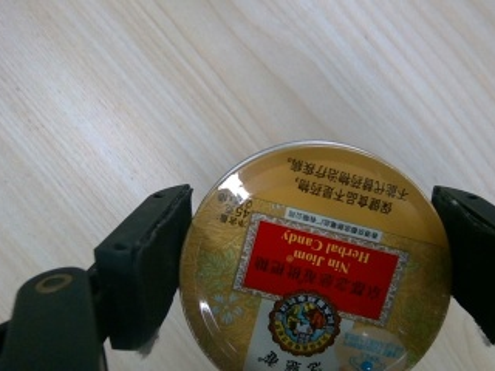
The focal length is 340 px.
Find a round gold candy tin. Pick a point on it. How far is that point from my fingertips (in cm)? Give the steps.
Where the fingertips would meet: at (307, 204), depth ≈ 11.2 cm
Round gold candy tin: at (316, 254), depth ≈ 7.4 cm
Ahead = object depth - fingertip depth = 7.4 - 11.2 = -3.8 cm
Right of the fingertips ≈ -0.1 cm
Down from the fingertips ≈ 0.9 cm
Straight-line distance = √(ahead² + right² + down²) = √((-3.8)² + (-0.1)² + 0.9²) = 3.9 cm
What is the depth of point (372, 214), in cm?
7.4
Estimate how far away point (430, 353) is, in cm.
17.0
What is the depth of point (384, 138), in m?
0.166
